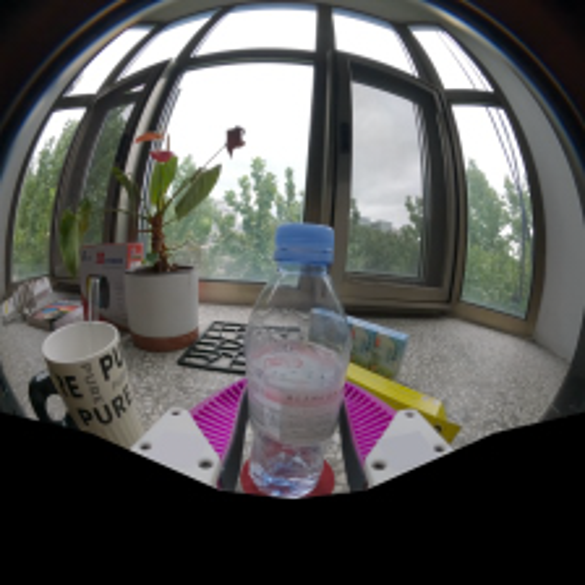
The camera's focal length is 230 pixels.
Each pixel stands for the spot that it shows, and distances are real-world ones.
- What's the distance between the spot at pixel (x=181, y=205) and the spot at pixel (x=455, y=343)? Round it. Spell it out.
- seventy-eight centimetres
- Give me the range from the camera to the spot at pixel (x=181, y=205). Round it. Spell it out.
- forty centimetres
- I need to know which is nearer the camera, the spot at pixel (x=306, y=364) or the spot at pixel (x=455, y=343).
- the spot at pixel (x=306, y=364)
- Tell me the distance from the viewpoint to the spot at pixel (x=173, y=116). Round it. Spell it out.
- sixty-two centimetres
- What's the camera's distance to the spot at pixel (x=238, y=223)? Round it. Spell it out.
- seventy-five centimetres
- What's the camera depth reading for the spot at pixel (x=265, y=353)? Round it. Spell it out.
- eleven centimetres
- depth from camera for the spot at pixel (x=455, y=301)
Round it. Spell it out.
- seventy-nine centimetres
